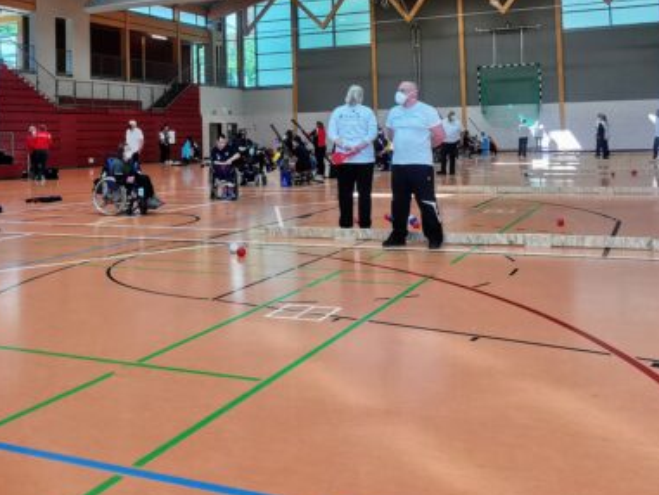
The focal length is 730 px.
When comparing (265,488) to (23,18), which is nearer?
(265,488)

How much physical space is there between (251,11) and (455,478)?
39382mm

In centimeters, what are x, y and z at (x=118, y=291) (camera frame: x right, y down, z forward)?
(-161, 32, 542)

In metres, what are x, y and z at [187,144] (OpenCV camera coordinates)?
(-5.76, -4.17, 28.60)

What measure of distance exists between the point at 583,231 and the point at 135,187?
6707 millimetres

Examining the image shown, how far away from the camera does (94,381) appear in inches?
131

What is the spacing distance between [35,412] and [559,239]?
19.1 feet

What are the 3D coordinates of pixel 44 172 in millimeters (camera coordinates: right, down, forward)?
(-8049, -2130, 19690)

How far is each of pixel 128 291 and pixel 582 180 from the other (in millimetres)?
13117

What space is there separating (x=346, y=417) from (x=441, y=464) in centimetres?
50

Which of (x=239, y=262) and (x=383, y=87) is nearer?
(x=239, y=262)

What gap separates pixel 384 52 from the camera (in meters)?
36.6

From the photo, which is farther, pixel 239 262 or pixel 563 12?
pixel 563 12

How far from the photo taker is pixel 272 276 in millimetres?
6084

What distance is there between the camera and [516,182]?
52.9 feet

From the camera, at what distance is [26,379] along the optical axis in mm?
3362

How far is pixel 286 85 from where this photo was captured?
3872cm

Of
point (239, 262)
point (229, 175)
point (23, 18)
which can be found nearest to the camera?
point (239, 262)

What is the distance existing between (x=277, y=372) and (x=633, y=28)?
112ft

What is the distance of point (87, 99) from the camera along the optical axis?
30108mm

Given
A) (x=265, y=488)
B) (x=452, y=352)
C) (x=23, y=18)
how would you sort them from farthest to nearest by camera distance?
(x=23, y=18), (x=452, y=352), (x=265, y=488)

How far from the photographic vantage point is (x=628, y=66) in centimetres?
3344

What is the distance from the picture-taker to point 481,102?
35.4 meters
